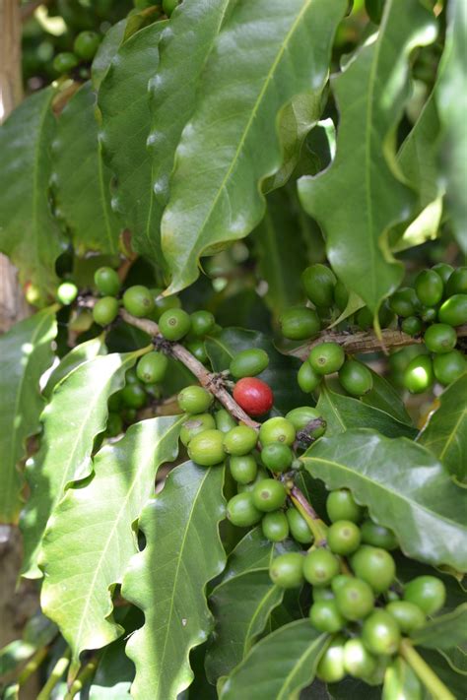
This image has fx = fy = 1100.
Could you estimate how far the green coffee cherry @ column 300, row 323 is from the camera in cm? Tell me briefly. Estimated at 45.6cm.
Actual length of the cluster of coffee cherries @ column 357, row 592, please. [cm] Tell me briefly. Probably 6.5cm.
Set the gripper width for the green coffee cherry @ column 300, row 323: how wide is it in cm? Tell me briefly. Approximately 1.4cm.
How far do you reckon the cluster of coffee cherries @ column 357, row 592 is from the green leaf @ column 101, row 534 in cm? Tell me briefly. Just about 12.4cm.
